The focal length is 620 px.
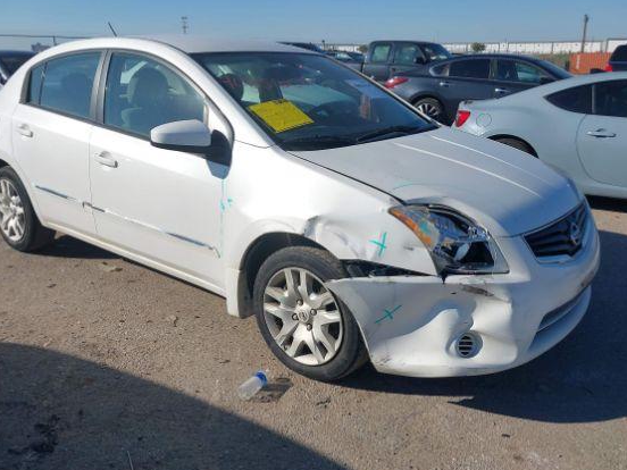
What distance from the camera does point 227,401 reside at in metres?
3.05

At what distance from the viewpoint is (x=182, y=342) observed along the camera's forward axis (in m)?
3.63

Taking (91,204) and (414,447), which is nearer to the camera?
(414,447)

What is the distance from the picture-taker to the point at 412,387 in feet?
10.4

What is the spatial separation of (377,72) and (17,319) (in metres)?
12.6

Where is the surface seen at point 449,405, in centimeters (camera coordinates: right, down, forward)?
(66, 84, 304)

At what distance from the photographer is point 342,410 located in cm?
299

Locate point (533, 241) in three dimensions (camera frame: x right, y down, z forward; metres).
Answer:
(1.03, 0.03, 2.91)

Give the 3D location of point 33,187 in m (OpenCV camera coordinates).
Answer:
(-2.08, -0.35, 4.55)

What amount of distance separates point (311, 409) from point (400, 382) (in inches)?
20.5

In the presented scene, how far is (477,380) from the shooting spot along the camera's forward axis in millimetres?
3242

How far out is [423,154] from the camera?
343cm

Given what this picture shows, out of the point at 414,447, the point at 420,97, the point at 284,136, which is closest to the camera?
the point at 414,447

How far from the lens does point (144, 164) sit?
3625 millimetres

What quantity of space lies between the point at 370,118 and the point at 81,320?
2.25m

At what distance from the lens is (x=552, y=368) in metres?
3.34

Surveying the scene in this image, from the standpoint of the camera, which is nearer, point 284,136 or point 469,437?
point 469,437

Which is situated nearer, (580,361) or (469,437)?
(469,437)

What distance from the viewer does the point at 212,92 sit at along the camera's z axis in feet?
11.3

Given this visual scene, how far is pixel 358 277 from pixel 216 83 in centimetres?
144

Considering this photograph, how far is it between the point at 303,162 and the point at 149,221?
117 cm

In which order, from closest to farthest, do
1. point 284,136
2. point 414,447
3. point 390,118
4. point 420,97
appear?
point 414,447 → point 284,136 → point 390,118 → point 420,97

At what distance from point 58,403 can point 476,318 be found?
2038 millimetres
